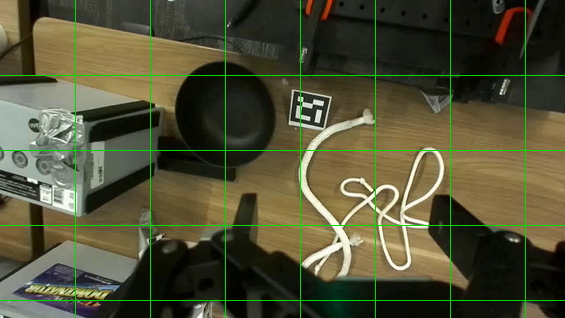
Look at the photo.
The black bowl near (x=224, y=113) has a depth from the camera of 22.9 in.
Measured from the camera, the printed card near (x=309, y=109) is 21.4 in away.
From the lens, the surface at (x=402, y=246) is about 23.8 in away.
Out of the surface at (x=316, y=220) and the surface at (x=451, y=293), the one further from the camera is the surface at (x=316, y=220).
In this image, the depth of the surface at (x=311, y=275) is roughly 3.5 in.
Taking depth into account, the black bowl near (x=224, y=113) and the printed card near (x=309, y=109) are 6.1 in apart.
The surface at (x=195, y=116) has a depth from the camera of 22.4 in.
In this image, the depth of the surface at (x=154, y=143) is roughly 24.0 in.
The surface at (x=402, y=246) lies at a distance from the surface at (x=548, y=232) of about 9.4 in.
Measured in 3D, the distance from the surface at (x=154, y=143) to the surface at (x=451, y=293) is 23.6 in.
